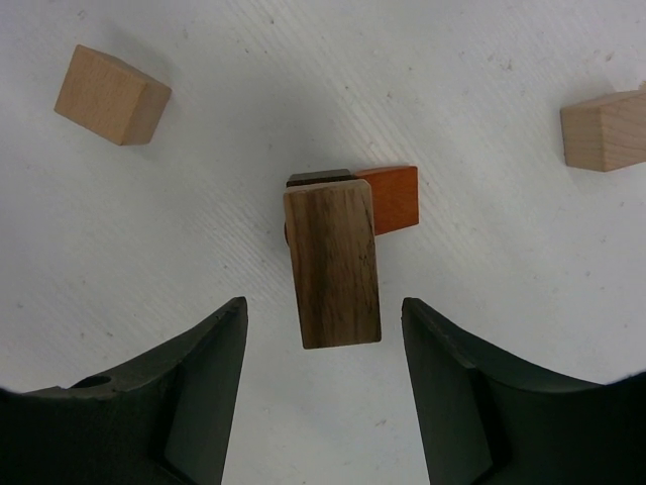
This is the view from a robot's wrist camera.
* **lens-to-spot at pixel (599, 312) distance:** 22.6cm
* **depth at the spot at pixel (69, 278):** 21.2cm
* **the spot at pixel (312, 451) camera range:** 25.1cm
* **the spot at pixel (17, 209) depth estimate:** 20.0cm
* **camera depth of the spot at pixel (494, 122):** 19.4cm
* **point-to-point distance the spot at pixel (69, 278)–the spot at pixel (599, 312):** 29.6cm
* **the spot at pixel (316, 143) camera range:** 19.5cm
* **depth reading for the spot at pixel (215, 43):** 18.1cm
